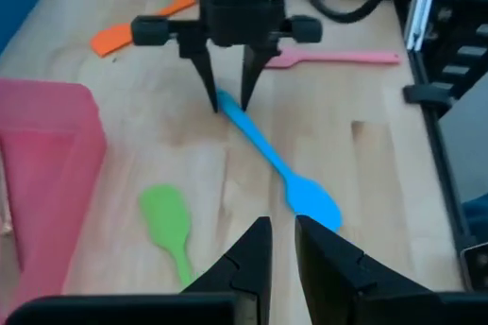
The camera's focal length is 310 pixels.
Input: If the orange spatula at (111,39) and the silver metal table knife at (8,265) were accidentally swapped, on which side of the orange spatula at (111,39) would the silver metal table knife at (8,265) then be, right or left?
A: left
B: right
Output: B
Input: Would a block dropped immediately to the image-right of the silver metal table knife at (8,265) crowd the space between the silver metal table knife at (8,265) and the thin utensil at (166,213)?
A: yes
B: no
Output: A
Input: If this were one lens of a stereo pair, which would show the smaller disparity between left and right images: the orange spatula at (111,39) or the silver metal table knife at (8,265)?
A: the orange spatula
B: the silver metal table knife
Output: A
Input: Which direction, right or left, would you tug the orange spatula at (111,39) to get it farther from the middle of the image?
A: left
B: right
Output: A
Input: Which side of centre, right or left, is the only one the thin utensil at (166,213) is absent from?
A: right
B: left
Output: A
